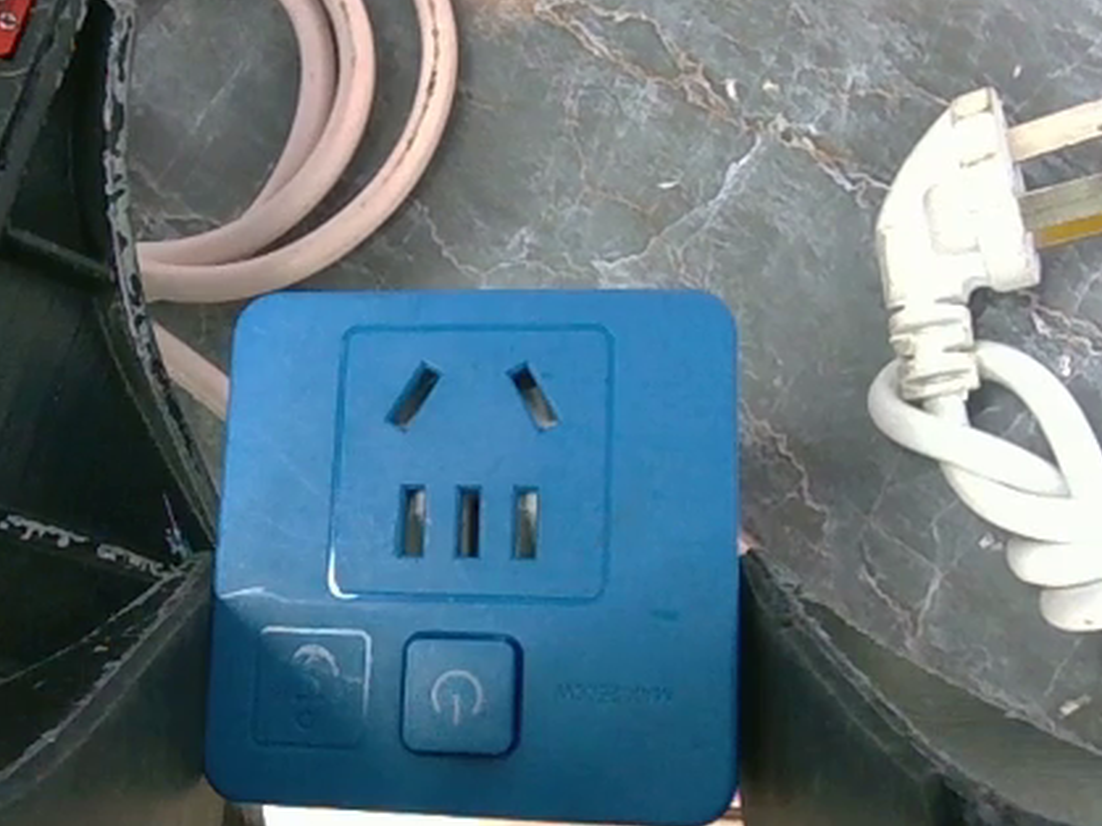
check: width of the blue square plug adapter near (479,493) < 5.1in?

Yep

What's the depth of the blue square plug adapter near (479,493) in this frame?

12.5cm from the camera.

